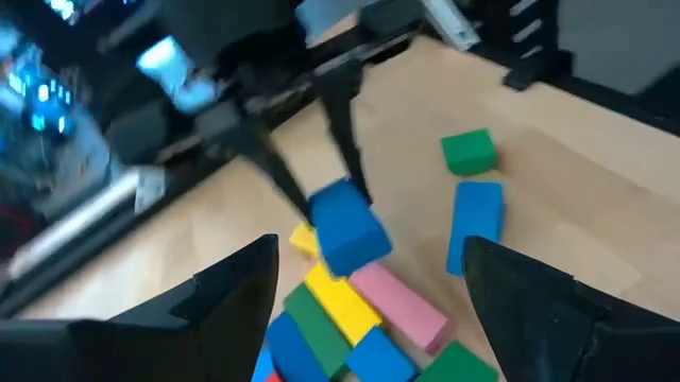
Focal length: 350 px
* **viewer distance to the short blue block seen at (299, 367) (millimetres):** 224
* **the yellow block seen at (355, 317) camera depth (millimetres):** 226
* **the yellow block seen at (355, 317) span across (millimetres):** 23
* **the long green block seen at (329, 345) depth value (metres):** 0.224
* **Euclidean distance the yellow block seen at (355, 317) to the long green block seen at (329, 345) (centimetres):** 2.4
